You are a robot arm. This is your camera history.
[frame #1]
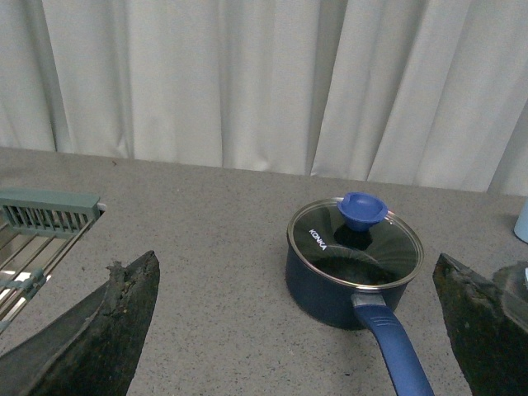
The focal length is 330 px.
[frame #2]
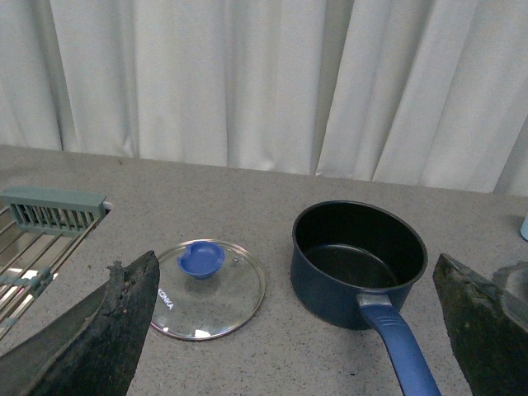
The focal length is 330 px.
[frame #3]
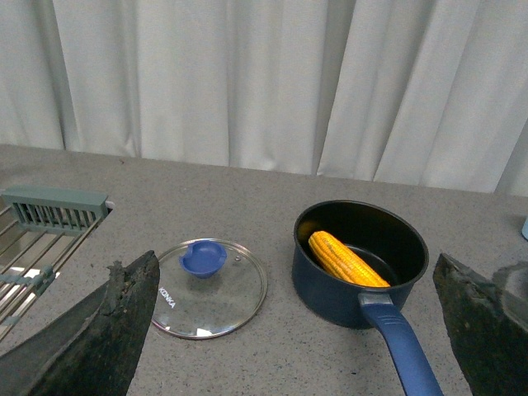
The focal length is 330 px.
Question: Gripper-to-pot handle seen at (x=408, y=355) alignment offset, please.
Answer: 4.3 inches right, then 7.0 inches down.

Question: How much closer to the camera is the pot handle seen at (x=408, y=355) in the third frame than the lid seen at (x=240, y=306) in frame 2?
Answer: 5.9 inches.

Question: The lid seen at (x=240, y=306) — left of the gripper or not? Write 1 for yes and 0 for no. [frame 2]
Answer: 1

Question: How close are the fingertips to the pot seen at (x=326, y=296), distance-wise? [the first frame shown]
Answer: Around 11.6 inches.

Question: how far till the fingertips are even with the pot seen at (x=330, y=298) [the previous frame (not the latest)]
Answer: Around 7.6 inches.

